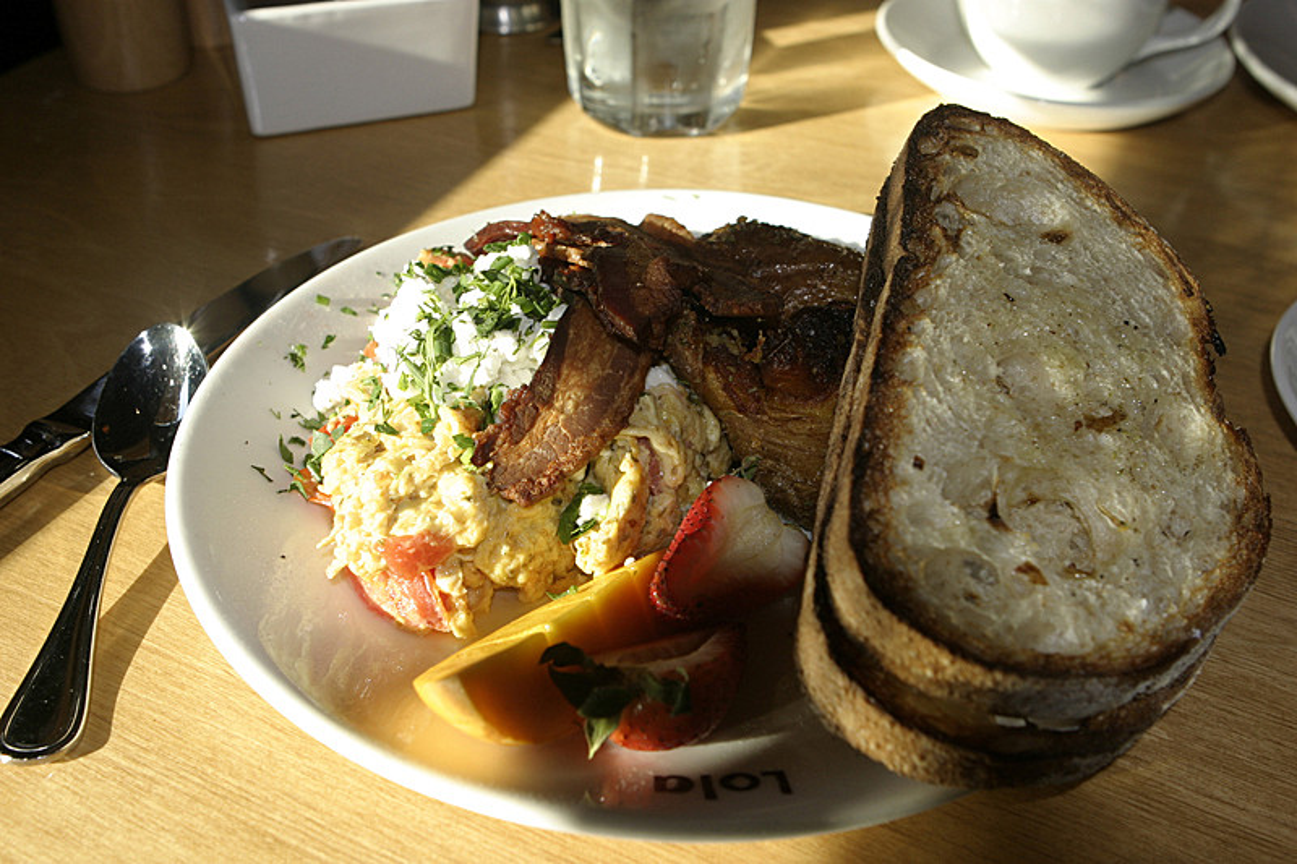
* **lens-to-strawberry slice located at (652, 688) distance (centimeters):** 35
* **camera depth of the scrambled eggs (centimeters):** 42
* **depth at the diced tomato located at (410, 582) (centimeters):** 41
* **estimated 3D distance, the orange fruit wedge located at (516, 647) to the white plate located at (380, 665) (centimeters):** 5
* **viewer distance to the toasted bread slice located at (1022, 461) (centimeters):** 38
